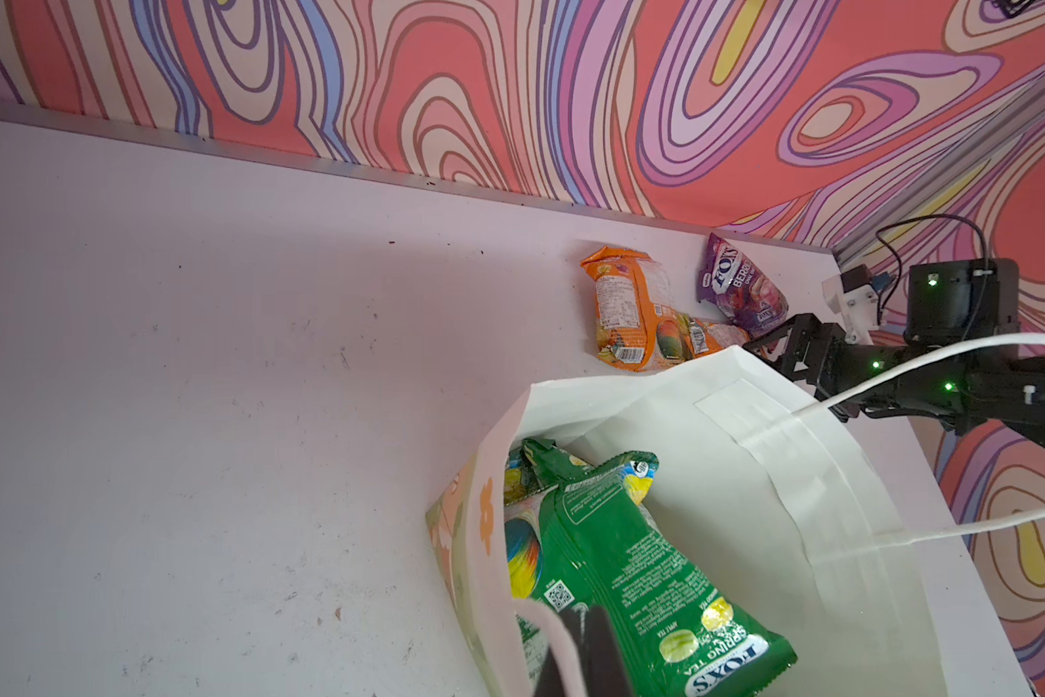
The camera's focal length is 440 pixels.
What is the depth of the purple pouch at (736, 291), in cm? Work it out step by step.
Physical size ~ 7.8 cm
Endpoints: (723, 311), (755, 266)
Size in pixels = sqrt((755 - 723)**2 + (311 - 266)**2) = 55 px
Depth = focal length * physical size / size in pixels = 440 * 7.8 / 55 = 62.4 cm
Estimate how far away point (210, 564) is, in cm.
31.4
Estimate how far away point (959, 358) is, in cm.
37.1
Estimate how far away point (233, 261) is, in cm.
40.1
